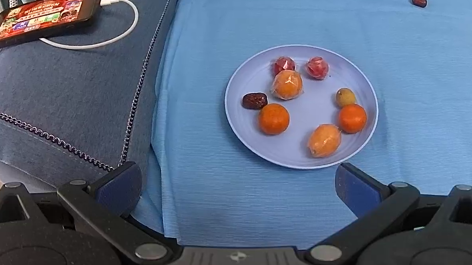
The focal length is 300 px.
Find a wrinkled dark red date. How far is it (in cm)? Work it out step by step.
Position in the image: (254, 101)
Edge pixels: (241, 101), (267, 101)
Size in pixels = 267 − 241 = 26 px
Real size ≈ 3.4 cm
Distance from the camera = focal length × real size / size in pixels = 300 × 3.4 / 26 = 39.2 cm
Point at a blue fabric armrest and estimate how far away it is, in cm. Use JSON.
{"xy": [97, 66], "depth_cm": 30.0}
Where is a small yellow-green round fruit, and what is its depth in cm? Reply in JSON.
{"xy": [345, 97], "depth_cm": 37.7}
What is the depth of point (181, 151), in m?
0.360
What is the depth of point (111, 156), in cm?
28.7
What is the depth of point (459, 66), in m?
0.417
